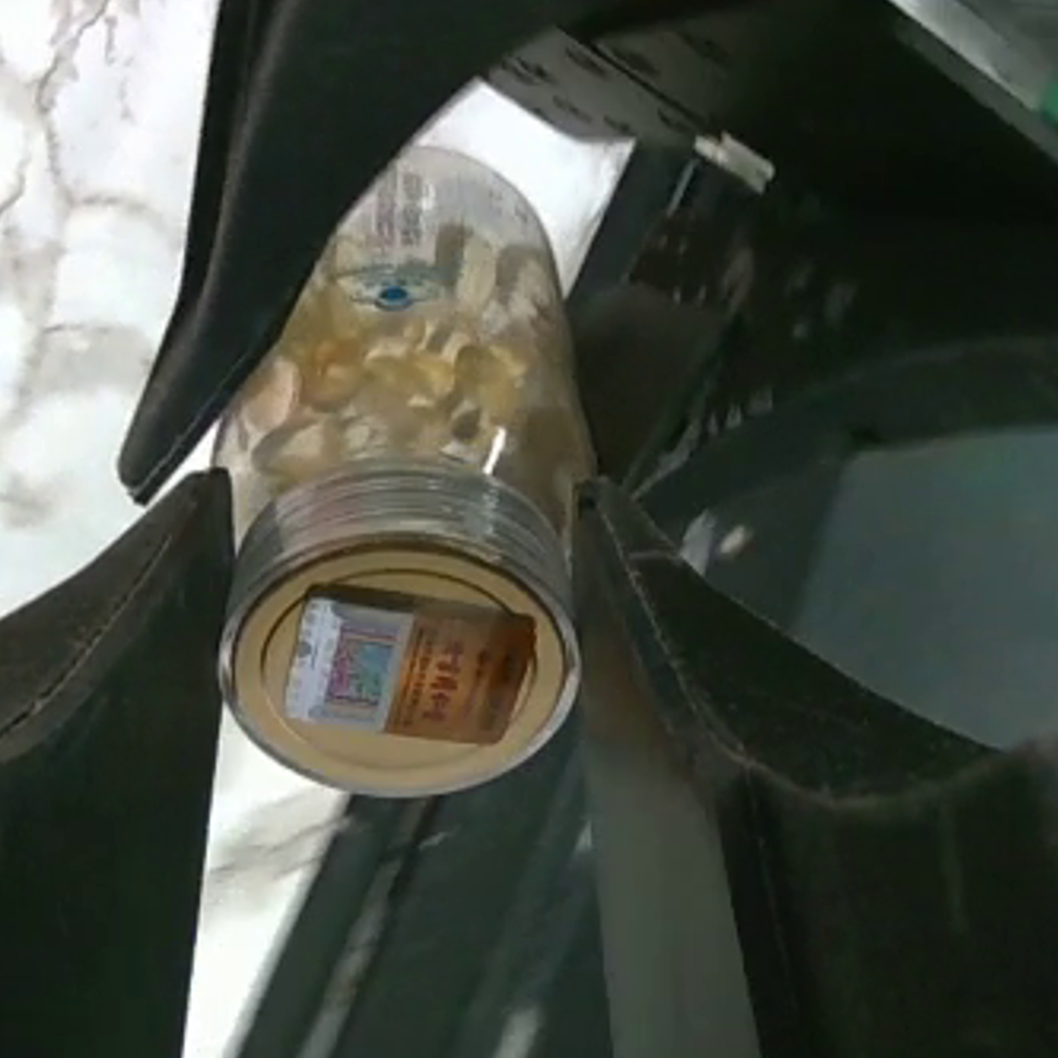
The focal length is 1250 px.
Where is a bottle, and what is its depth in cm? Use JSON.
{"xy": [405, 449], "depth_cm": 14.1}
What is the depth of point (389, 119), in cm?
12.4
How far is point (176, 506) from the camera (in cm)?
13.2
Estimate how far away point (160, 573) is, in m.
0.111
